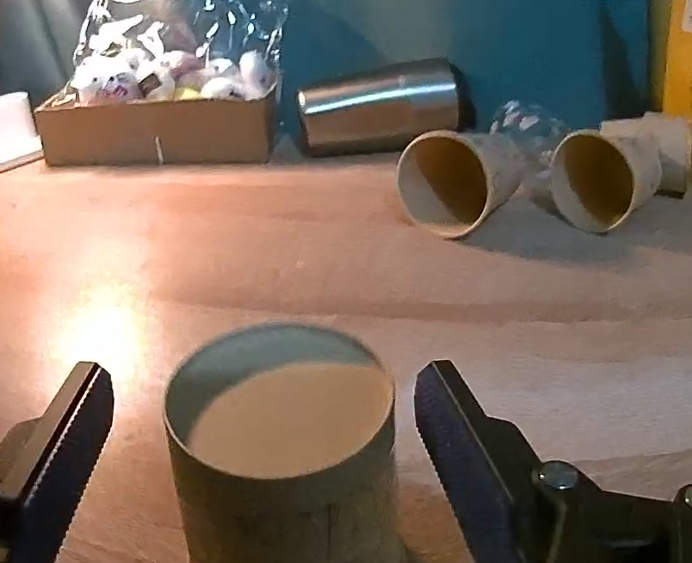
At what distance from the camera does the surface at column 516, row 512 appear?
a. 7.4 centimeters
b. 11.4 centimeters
a. 7.4 centimeters

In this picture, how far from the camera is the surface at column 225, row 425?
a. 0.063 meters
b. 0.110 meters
b. 0.110 meters

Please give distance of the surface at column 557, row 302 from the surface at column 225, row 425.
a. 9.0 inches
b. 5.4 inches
a. 9.0 inches

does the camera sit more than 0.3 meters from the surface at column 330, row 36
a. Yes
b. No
a. Yes

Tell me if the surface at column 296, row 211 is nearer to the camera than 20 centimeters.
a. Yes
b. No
b. No

